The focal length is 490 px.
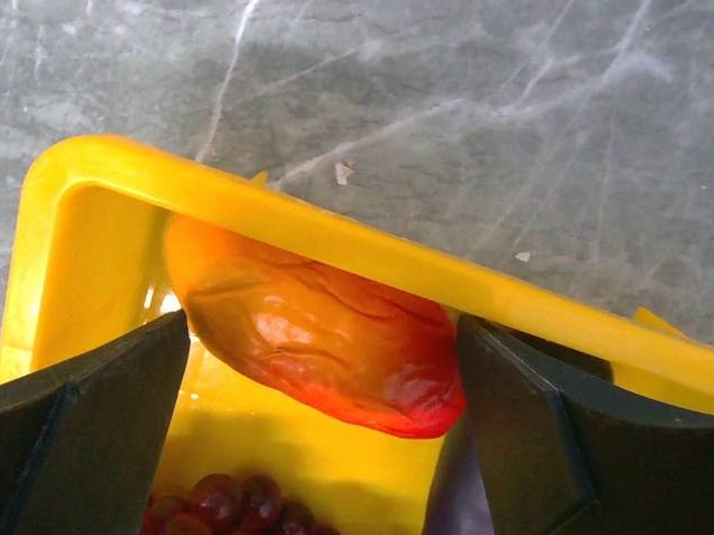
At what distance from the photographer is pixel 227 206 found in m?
0.116

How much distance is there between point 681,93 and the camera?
0.171m

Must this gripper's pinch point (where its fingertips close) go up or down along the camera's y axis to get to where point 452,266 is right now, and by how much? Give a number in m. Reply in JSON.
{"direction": "up", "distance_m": 0.018}

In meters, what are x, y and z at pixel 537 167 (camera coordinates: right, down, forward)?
(0.066, -0.036, 0.178)

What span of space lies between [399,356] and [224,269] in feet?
0.182

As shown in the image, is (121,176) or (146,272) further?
(146,272)

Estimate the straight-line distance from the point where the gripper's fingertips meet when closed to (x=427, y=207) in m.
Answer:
0.064

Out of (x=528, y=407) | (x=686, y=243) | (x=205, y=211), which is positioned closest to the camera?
(x=528, y=407)

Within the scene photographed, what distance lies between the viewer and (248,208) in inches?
4.60

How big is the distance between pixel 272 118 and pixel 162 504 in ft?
0.516

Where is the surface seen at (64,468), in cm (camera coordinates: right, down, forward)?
(-5.1, 3.5, 8.1)

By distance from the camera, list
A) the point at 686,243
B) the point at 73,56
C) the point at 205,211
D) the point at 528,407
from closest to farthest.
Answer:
the point at 528,407 → the point at 205,211 → the point at 73,56 → the point at 686,243

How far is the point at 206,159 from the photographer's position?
17.4 cm

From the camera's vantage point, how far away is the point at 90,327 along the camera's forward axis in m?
0.153

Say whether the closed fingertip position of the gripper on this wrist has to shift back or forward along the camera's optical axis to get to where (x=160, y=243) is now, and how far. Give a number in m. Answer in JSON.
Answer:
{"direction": "forward", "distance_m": 0.031}

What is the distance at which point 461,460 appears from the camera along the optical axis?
177 mm

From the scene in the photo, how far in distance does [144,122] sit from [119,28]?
0.031 m

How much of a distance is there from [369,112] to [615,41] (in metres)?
0.086

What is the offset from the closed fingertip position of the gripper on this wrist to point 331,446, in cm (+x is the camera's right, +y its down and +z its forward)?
(0.0, 6.0, 6.2)

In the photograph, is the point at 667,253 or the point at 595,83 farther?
the point at 667,253

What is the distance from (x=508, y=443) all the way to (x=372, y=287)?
0.179ft

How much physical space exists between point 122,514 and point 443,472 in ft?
0.394

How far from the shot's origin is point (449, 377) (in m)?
0.144

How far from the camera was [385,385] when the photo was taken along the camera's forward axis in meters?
0.139

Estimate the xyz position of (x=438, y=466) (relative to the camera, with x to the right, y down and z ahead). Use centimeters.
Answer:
(3.2, 7.8, 19.0)

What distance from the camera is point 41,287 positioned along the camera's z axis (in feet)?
0.402
